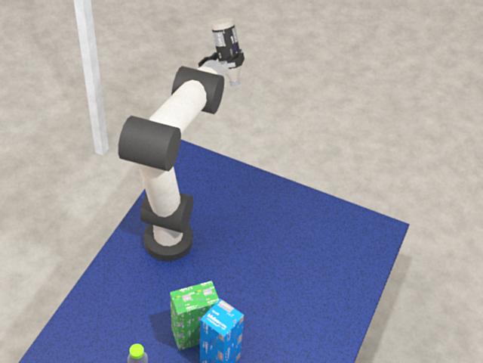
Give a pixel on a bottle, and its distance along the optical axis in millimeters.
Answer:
[226,44], 2169 millimeters

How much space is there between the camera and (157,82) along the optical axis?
3.40 metres

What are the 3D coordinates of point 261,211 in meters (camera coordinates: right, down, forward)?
(0.056, 0.084, 2.172)

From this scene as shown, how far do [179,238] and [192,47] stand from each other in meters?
1.71

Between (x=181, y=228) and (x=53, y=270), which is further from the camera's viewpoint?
(x=53, y=270)

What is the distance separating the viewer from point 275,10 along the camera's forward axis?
3.78 metres

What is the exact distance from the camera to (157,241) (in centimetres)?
204.0

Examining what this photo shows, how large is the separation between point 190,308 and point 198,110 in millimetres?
471

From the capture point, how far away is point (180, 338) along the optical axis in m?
1.83

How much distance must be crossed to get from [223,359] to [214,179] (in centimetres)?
63.2

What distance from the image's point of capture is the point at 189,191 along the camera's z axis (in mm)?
2208

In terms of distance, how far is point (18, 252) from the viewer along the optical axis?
109.01 inches

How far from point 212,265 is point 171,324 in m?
0.22

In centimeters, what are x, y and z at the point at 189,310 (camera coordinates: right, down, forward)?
(-11.9, 29.3, 175.7)

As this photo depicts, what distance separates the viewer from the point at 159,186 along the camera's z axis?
1.79 meters

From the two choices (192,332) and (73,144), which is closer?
(192,332)

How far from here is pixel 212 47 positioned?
357.2 cm

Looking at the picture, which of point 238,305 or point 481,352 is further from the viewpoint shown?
point 481,352
